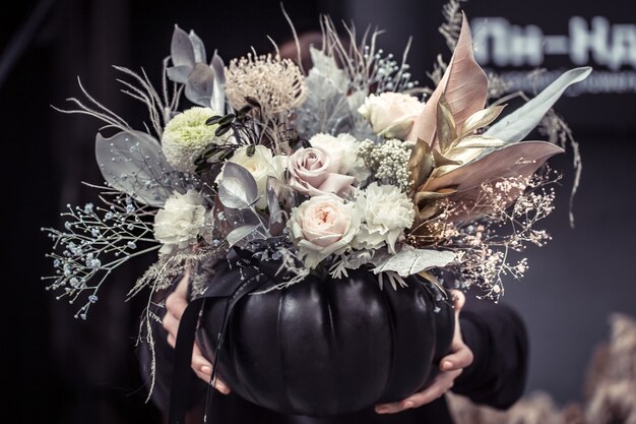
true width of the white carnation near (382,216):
6 cm
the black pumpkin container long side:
25 cm
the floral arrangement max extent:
51 cm
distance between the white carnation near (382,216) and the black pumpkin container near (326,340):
13 cm
